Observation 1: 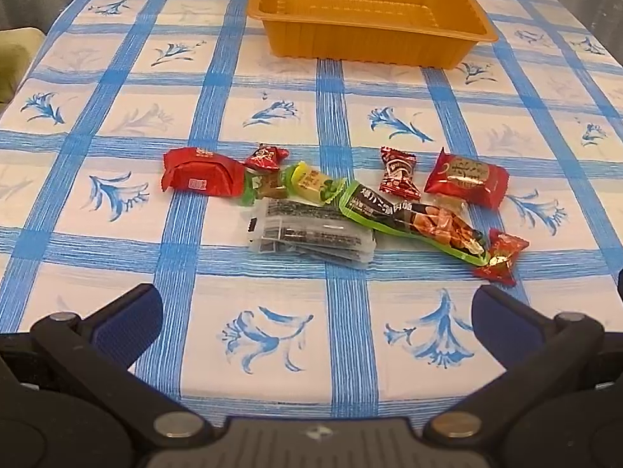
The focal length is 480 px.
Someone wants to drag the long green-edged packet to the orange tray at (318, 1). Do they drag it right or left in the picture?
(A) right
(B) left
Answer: B
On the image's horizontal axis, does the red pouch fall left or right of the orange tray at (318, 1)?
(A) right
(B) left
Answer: B
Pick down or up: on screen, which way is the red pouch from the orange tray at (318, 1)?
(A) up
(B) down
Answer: B
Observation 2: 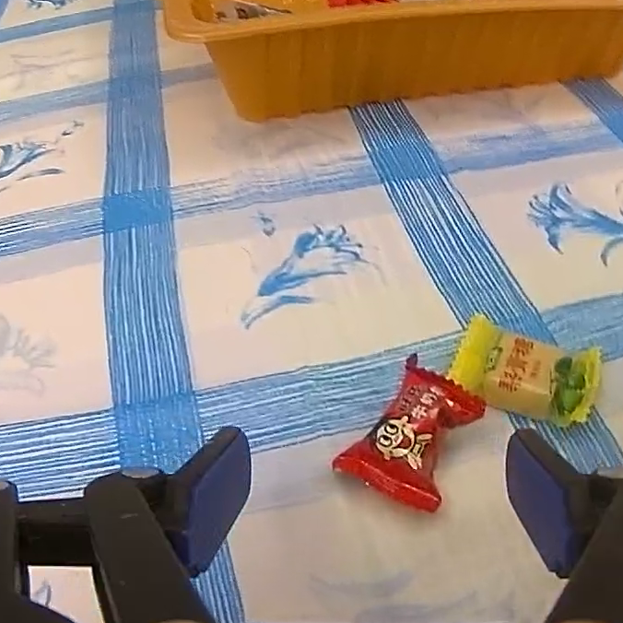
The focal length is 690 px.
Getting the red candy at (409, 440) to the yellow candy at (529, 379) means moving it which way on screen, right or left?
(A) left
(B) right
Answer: B
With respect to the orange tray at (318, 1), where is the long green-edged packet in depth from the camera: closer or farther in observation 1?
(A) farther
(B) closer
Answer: B
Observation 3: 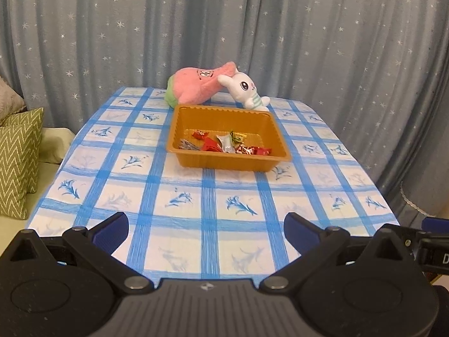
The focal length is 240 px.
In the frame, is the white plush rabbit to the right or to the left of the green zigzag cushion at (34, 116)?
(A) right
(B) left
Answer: A
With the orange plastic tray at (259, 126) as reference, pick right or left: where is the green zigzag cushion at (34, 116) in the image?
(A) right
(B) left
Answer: B
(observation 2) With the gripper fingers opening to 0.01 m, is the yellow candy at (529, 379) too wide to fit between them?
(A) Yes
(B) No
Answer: A
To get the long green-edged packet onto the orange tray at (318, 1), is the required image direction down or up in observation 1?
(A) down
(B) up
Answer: B
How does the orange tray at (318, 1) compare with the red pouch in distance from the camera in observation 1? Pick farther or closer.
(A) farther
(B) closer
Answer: A
